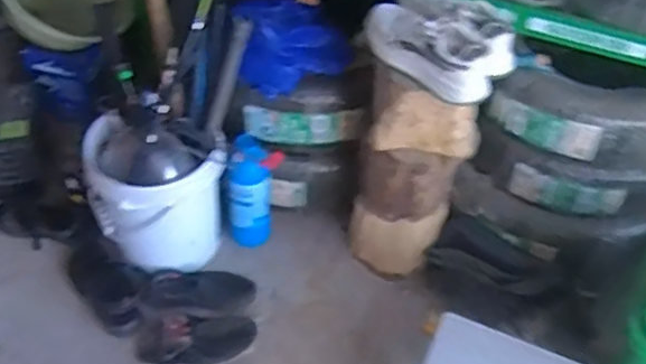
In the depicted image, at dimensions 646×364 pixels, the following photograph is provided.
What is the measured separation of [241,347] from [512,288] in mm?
620

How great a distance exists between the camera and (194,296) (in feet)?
5.329

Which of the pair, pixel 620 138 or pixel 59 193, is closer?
pixel 620 138

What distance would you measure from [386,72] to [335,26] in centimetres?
32.6

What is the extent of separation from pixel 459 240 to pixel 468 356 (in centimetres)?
39.9

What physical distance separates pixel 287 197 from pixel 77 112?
67.1 centimetres

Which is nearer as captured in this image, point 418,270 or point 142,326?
point 142,326

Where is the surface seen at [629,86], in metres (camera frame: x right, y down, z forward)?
(0.618, -0.192, 1.486)

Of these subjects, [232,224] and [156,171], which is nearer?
[156,171]

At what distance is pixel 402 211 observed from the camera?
1.560m

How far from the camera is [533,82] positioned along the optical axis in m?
1.504

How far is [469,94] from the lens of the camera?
1.295 meters

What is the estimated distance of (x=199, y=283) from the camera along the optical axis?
1.656m

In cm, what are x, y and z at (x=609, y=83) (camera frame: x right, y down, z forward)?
(57.7, -19.8, 148.4)

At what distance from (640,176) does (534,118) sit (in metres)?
0.272

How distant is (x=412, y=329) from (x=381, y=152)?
1.299 feet

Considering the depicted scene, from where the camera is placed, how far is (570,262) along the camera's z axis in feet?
5.387

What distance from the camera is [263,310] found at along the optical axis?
1631 millimetres

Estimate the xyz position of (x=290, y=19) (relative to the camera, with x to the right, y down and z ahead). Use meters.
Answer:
(-0.072, -0.360, 1.615)

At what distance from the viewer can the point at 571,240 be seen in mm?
1636

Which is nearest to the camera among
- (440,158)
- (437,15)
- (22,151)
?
(437,15)

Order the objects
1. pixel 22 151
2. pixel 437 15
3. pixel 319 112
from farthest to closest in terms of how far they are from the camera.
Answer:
1. pixel 22 151
2. pixel 319 112
3. pixel 437 15

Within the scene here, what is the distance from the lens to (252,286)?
5.450ft
